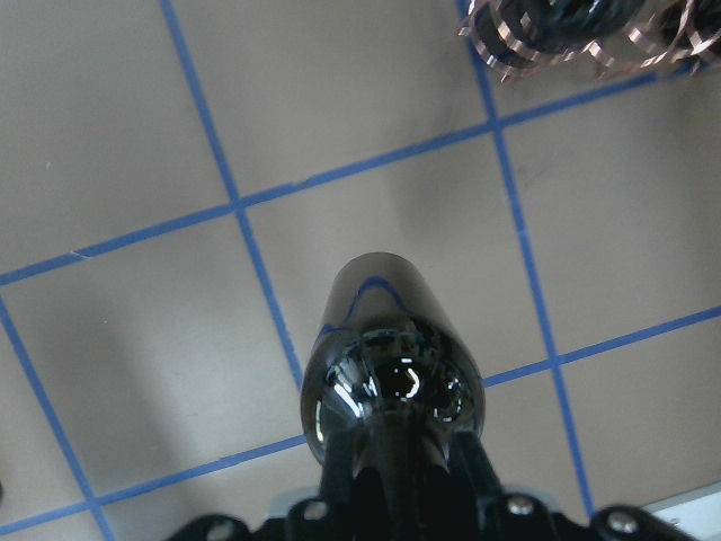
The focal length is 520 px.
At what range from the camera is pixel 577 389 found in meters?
0.527

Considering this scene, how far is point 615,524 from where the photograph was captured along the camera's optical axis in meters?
0.102

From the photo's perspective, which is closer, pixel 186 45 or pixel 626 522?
pixel 626 522

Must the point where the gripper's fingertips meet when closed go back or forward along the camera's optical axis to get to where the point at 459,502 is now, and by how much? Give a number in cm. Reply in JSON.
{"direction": "back", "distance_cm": 3.7}

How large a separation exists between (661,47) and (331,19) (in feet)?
0.959

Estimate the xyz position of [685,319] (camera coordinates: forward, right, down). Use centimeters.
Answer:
(51.8, 32.0, 4.8)

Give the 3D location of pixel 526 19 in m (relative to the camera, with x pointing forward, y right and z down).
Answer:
(0.337, 0.105, -0.161)

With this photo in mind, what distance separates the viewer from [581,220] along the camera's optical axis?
49.2 cm

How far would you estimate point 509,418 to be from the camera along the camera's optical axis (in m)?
0.530

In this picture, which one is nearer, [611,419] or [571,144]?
[571,144]

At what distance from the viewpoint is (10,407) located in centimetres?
50.4

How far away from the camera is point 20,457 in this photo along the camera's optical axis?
1.689ft

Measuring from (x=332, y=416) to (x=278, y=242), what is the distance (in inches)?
12.68

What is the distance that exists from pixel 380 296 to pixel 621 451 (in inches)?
17.85

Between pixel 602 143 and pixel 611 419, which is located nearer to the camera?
pixel 602 143

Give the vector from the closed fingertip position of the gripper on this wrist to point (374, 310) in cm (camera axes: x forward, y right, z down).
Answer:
(4.1, -0.7, -4.2)

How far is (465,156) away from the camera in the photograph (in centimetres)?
47.5

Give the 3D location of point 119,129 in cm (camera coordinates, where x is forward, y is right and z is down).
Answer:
(45.6, -21.1, -12.3)

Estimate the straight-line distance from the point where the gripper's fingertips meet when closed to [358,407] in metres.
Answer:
0.020

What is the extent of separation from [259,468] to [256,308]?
16.7 centimetres

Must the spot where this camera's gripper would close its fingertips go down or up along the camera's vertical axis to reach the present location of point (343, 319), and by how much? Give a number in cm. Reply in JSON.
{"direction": "up", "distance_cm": 3.8}

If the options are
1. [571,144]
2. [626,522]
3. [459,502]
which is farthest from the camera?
[571,144]

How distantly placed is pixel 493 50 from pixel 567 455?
1.321ft

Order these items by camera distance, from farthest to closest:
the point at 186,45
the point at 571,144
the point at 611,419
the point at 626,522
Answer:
1. the point at 611,419
2. the point at 571,144
3. the point at 186,45
4. the point at 626,522

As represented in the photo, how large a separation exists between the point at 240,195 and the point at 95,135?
134 millimetres

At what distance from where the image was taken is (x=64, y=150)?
45.7 cm

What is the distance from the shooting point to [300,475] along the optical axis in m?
0.532
